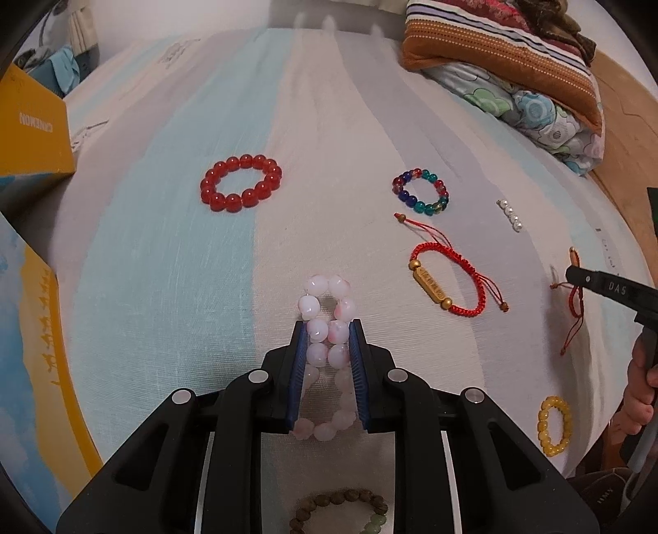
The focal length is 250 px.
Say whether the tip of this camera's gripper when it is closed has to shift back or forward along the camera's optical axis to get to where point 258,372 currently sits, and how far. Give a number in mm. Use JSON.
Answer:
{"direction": "back", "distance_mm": 53}

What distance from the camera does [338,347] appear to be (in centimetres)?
11.7

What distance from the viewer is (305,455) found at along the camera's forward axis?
11.0 cm

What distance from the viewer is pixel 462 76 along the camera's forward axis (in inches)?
19.08

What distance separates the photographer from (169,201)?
181 millimetres

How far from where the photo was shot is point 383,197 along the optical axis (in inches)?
8.47

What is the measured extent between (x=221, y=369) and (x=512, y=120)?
89.5cm

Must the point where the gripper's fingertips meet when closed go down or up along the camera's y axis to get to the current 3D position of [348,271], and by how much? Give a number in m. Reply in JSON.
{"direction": "up", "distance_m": 0.034}

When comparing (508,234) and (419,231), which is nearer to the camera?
(419,231)

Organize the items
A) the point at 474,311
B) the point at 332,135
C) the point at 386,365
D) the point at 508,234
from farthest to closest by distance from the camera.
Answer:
the point at 332,135
the point at 508,234
the point at 474,311
the point at 386,365

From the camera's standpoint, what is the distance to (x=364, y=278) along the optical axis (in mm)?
169

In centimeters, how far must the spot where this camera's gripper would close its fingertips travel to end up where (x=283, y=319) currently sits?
3.1

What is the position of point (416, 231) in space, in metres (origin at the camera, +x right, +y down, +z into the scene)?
(0.074, -0.032, 0.199)

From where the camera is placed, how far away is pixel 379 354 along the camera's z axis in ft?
0.302

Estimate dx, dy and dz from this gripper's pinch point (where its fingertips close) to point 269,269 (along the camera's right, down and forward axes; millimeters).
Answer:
(-38, -35, 32)

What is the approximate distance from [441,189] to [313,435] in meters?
0.244

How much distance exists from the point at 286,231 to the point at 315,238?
0.021 metres

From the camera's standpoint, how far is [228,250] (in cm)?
16.5

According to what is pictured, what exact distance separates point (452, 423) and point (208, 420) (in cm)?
7.6

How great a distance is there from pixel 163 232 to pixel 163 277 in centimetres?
4.1

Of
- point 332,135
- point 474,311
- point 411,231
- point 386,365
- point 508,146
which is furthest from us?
point 508,146

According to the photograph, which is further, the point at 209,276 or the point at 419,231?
the point at 419,231

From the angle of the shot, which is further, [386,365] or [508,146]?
[508,146]

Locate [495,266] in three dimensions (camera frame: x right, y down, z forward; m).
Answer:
(0.155, -0.003, 0.196)

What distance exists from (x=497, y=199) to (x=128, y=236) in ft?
1.284

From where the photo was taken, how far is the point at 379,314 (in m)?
0.158

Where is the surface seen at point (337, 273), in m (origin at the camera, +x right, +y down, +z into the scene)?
(0.006, 0.002, 0.168)
